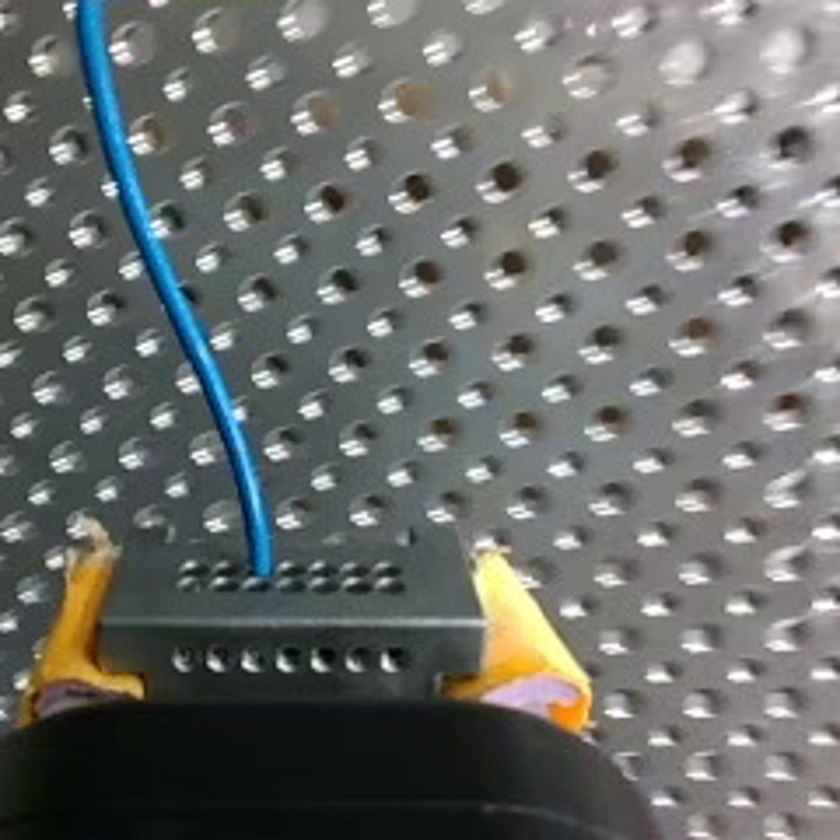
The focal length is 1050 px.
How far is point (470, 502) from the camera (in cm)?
27.0
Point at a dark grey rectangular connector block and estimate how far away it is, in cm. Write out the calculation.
Location: (358, 624)
Edges: (102, 625), (479, 612)
Apparent size = sqrt((479 - 102)**2 + (625 - 612)**2) = 377 px
True size ~ 4.2 cm
Distance = focal length * true size / apparent size = 1050 * 4.2 / 377 = 11.7 cm
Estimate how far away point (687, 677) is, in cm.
27.7
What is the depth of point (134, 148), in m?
0.25
